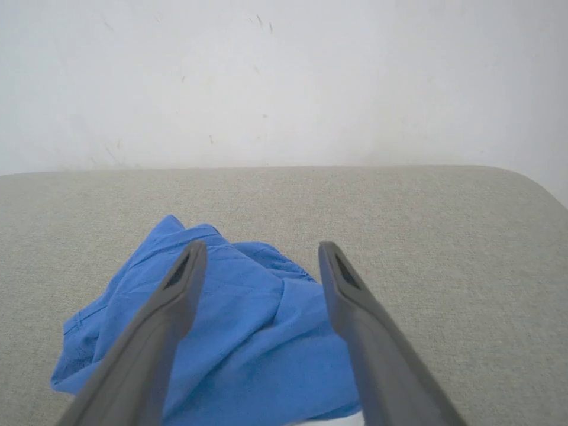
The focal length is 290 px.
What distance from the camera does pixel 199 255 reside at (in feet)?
0.317

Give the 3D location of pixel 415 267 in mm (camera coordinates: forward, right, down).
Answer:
(306, 134, 55)

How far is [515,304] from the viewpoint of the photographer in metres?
0.272

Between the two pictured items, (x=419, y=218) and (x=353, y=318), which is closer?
(x=353, y=318)

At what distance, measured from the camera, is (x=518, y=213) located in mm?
381

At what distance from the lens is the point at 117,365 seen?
0.196ft

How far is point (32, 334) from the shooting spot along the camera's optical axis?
25.8 centimetres

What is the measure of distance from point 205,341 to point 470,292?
0.245m

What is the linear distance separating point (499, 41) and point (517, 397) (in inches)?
20.41

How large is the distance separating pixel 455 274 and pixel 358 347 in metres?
0.274

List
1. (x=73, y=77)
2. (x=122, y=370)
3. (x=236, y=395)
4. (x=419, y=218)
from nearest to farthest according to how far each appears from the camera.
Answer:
(x=122, y=370), (x=236, y=395), (x=419, y=218), (x=73, y=77)

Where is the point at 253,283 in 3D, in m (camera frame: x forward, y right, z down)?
(0.207, -0.022, 0.051)

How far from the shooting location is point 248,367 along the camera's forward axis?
0.606ft

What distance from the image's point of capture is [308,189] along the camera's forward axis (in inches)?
16.93

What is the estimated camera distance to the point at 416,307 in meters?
0.269

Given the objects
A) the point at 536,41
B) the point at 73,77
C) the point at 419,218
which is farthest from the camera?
the point at 73,77

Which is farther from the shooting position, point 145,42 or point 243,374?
point 145,42

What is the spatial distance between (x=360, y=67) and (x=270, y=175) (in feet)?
0.836

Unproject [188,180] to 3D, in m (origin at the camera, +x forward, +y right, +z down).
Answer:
(0.473, -0.158, -0.054)

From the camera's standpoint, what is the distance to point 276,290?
0.208 m

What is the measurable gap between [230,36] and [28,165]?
663mm

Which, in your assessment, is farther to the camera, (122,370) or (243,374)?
(243,374)

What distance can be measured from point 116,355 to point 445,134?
657 mm
